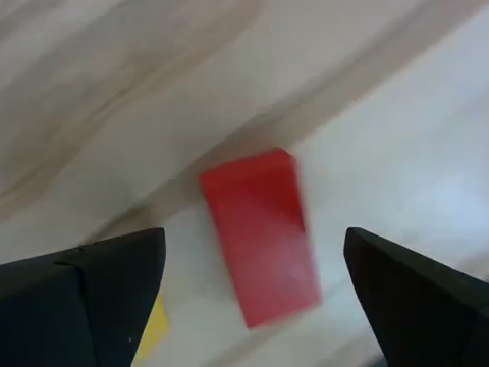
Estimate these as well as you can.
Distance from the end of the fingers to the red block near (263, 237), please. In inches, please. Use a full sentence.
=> The distance from the fingertips to the red block near (263, 237) is 0.3in.
